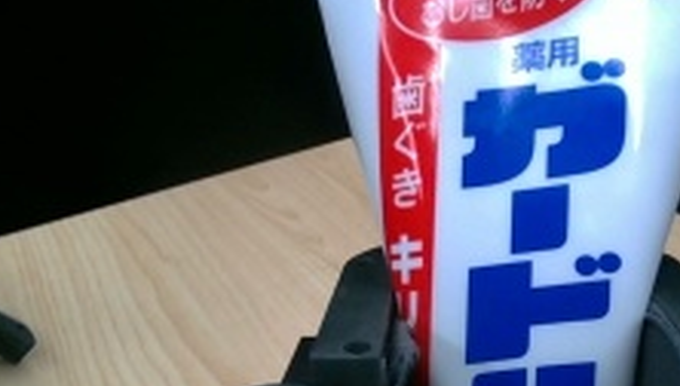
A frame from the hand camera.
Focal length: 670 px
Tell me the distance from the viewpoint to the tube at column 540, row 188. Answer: About 7.3 centimetres.
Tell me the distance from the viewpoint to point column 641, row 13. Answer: About 6.7 centimetres.
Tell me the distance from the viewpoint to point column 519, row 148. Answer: About 7.3 centimetres.
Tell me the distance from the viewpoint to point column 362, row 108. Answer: About 7.8 centimetres.
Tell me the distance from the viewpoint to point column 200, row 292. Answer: About 42.9 centimetres.
